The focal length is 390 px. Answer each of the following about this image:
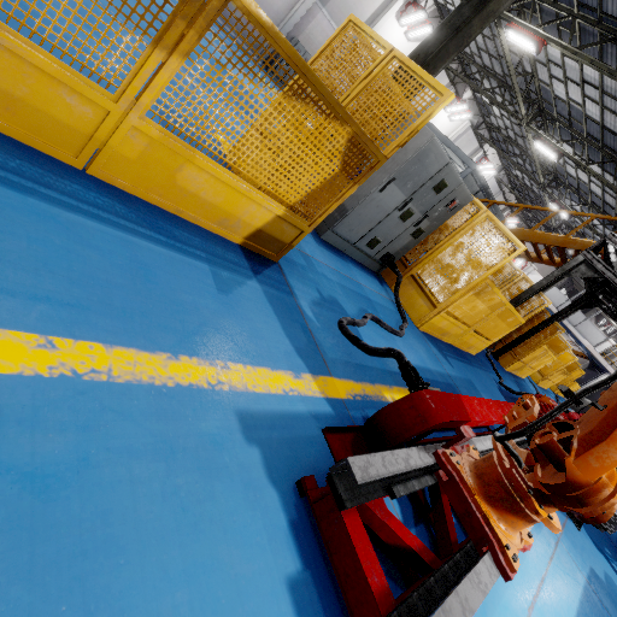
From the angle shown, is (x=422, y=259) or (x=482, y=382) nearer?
(x=422, y=259)

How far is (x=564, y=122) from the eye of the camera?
18.9m

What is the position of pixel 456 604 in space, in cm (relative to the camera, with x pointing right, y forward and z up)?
(71, 199, -141)

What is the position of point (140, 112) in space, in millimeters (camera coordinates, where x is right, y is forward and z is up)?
(-1056, 2314, 1232)

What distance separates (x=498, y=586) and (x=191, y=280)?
3.43 m

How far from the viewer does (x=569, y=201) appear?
2751 centimetres

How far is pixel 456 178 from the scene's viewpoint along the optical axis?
6135 mm

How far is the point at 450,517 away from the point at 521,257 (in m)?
12.5

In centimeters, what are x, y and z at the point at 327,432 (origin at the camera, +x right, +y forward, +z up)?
(13, 279, -85)

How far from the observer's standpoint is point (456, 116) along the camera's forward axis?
1072 inches

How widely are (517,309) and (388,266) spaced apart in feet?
15.8

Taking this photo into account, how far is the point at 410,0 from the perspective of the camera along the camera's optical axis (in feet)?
64.9

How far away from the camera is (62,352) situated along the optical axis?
5.34 ft

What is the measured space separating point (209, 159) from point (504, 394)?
9610mm

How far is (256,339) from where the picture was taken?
2.82m

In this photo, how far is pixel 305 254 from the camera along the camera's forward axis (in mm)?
4920

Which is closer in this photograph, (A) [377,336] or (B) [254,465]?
(B) [254,465]

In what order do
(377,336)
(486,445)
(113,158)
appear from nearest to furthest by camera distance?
(113,158), (486,445), (377,336)

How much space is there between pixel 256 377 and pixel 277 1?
841 inches

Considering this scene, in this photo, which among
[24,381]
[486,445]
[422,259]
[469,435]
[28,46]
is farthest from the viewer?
[422,259]

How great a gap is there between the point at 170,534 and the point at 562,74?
69.7 feet

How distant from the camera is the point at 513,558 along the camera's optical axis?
257cm

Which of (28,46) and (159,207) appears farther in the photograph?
(159,207)
